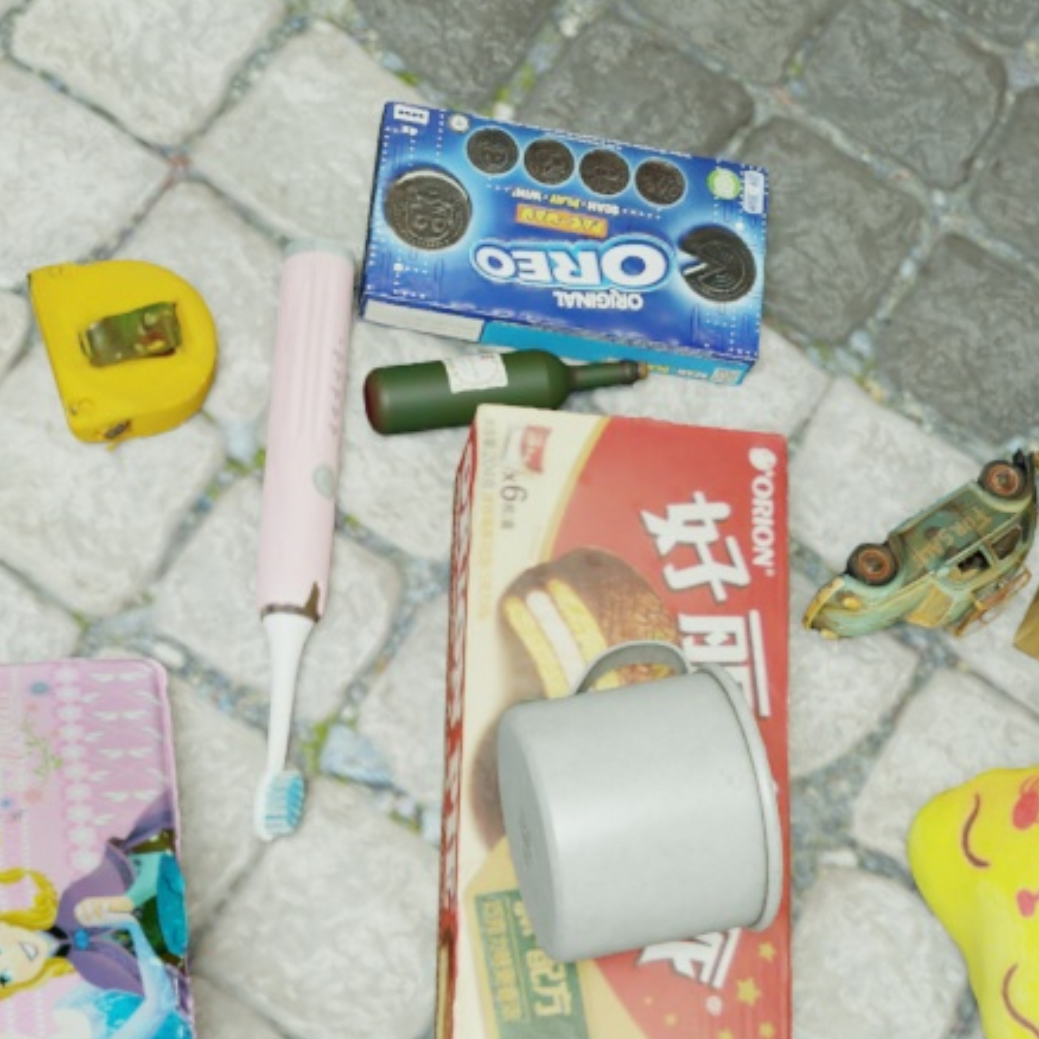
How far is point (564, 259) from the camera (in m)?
0.80
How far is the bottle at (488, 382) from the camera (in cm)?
79.6
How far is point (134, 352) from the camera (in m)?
0.75
